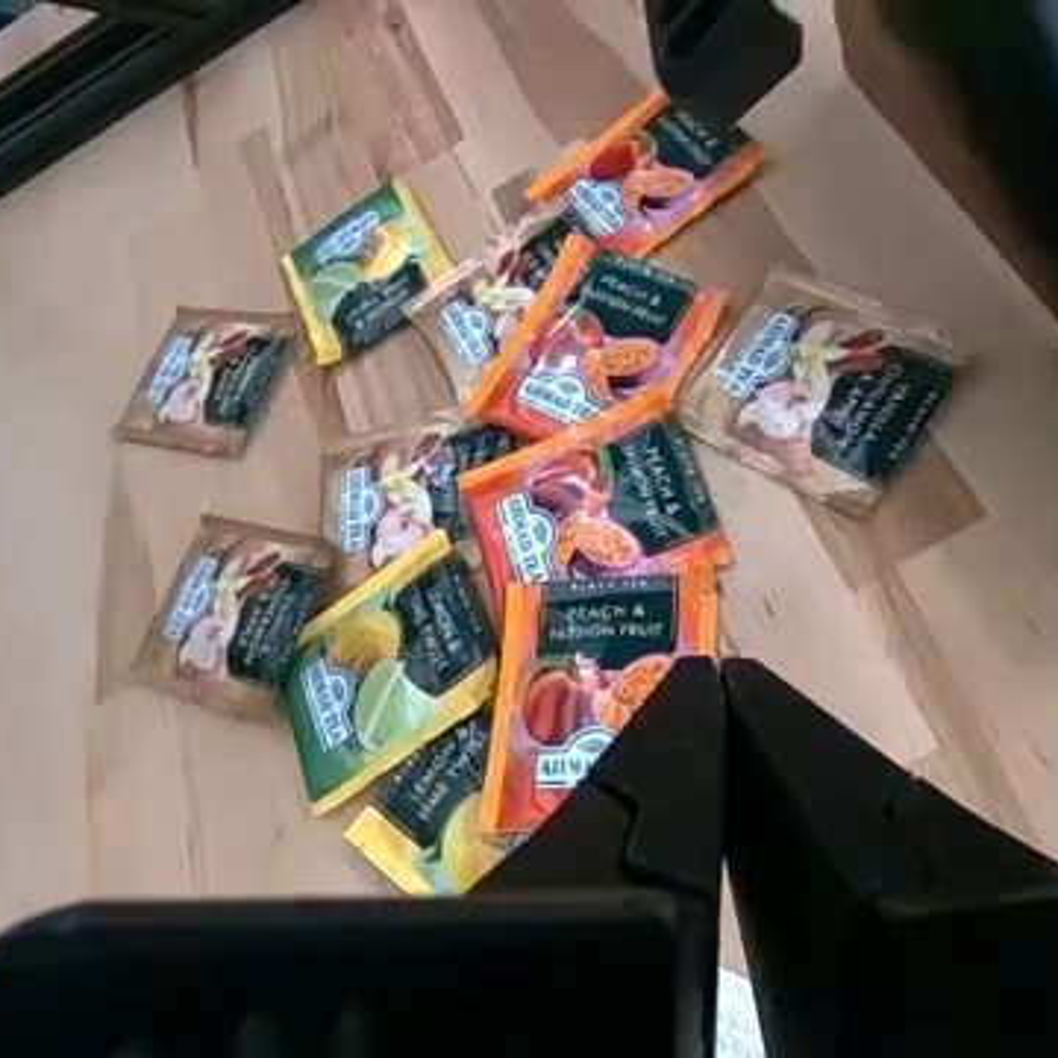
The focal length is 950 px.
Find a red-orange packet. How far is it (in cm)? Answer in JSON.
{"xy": [606, 342], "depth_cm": 32.9}
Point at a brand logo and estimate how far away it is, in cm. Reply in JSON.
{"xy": [756, 365], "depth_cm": 30.6}
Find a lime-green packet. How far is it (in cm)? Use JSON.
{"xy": [398, 650], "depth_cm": 30.3}
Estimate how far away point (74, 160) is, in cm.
52.1
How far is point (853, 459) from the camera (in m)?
0.28
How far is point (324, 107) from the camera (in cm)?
45.8
